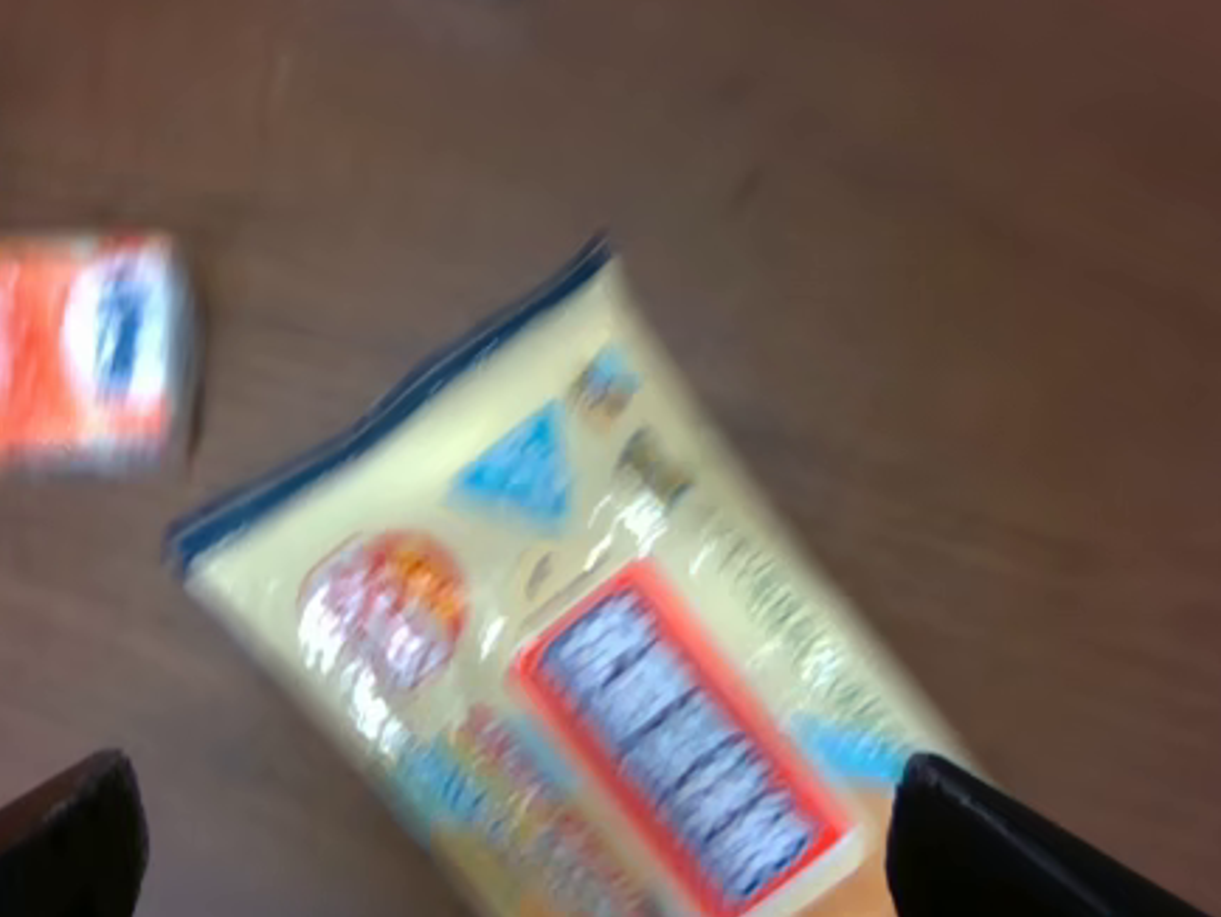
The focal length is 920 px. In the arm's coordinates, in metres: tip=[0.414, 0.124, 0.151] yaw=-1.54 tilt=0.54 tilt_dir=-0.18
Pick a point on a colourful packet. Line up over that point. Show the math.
Colourful packet: pixel (29, 330)
Spot straight below the gripper: (447, 663)
Offset right in the picture ≈ -0.104 m
Offset up in the picture ≈ 0.081 m
Picture right, in the arm's axes = (cos(yaw), sin(yaw)) = (cos(-1.54), sin(-1.54)) = (0.031, -1.000)
Picture up, in the arm's axes = (-sin(yaw), cos(yaw)) = (1.000, 0.031)
Move = offset right × picture right + offset up × picture up = -0.104 × (0.031, -1.000) + 0.081 × (1.000, 0.031) = (0.078, 0.107) m
Goal = tip + move = (0.414, 0.124) + (0.078, 0.107) = (0.492, 0.231) m
Length of the move = √(0.078² + 0.107²) = 0.132 m
Lined up before moving (within 0.02 m)? 0.132 ≥ 0.02, so no
